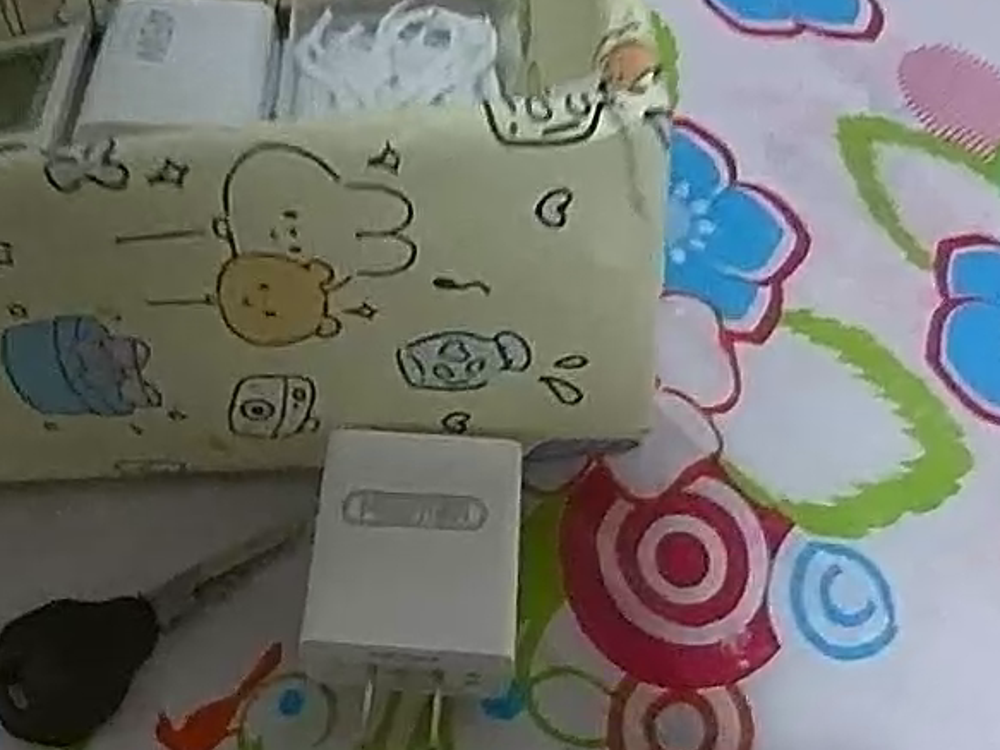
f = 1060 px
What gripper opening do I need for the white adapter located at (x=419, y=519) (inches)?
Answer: about 1.5in
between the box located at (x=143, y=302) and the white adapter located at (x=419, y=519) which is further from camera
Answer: the white adapter
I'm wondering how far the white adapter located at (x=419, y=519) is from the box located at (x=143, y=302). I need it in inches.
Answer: about 2.6in
